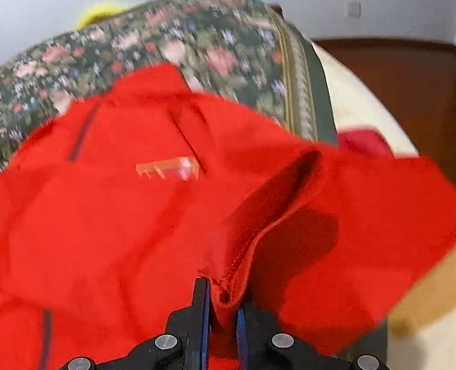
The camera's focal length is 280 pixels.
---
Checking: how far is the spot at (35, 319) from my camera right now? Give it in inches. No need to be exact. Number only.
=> 7
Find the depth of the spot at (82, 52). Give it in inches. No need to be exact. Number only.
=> 19
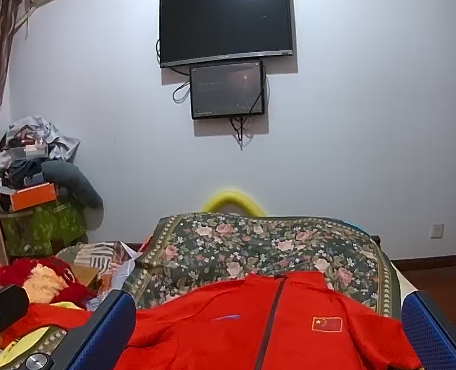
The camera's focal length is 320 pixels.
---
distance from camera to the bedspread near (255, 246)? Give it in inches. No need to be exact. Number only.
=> 37
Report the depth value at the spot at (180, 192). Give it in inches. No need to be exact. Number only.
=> 72
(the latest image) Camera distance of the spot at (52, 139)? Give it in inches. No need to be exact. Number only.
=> 68
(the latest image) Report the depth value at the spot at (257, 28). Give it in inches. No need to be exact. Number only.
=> 60
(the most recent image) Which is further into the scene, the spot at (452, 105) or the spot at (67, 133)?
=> spot at (67, 133)
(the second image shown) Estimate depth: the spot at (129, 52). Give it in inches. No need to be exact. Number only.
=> 68
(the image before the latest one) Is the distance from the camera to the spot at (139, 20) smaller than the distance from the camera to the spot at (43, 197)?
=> no
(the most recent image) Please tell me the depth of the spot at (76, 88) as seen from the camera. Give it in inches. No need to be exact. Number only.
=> 72
